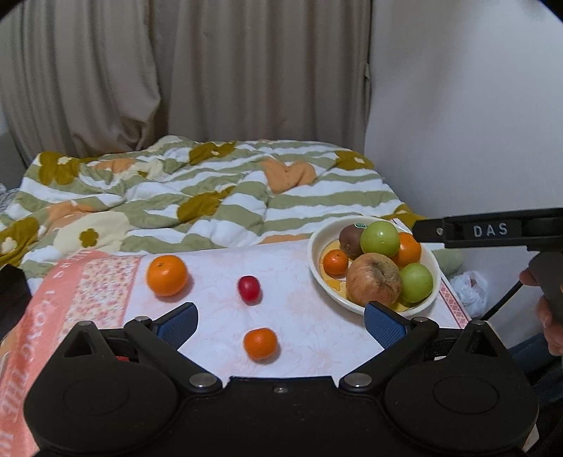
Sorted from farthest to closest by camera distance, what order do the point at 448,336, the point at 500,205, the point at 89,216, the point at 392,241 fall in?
the point at 89,216, the point at 500,205, the point at 392,241, the point at 448,336

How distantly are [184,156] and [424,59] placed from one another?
43.15 inches

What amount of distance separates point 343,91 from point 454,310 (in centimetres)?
133.9

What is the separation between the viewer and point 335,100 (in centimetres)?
129.8

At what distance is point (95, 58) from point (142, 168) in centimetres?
70.3

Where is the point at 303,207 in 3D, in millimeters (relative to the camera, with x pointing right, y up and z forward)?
(71, 120, 840)

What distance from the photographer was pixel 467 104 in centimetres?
60.8

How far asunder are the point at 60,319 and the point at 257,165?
2.771 ft

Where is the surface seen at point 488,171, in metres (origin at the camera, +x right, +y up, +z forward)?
(0.637, 0.229, 0.601)

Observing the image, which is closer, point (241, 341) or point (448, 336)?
point (448, 336)

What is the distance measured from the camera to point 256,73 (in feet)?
3.705

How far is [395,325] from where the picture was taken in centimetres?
10.3

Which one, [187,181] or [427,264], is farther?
[187,181]

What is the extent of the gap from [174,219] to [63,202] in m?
0.503

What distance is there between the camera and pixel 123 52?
81.4 centimetres

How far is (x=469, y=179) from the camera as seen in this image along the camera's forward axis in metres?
0.692

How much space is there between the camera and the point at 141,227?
0.715 meters

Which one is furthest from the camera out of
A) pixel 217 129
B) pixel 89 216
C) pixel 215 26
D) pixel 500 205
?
pixel 217 129

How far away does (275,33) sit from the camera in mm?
997

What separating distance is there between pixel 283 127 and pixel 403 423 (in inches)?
59.45

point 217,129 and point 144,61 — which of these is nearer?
point 144,61

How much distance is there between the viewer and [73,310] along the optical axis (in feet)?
0.942

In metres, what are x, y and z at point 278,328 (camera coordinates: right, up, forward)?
(-0.004, -0.098, 0.303)
